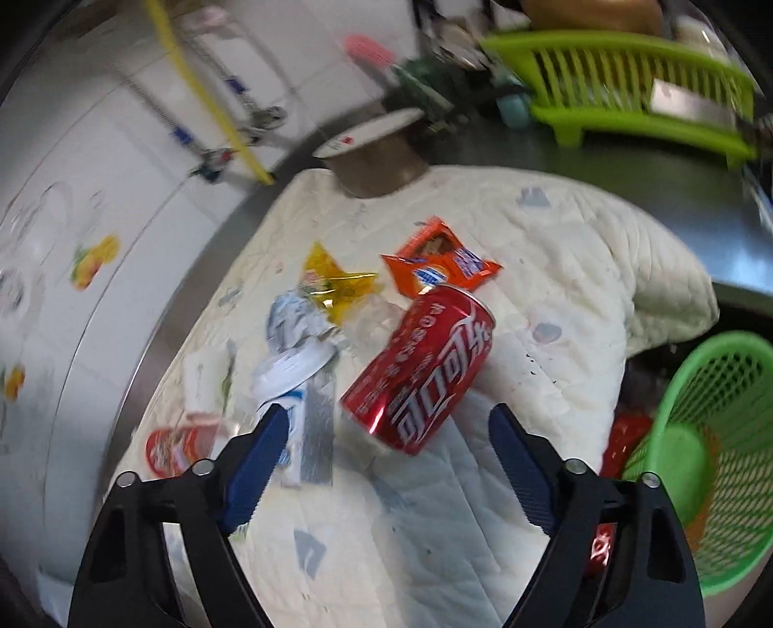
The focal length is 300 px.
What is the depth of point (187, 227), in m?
0.385
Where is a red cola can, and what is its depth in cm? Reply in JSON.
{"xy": [421, 372], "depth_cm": 16.8}
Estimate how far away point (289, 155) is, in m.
0.484
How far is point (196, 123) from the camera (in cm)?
33.1
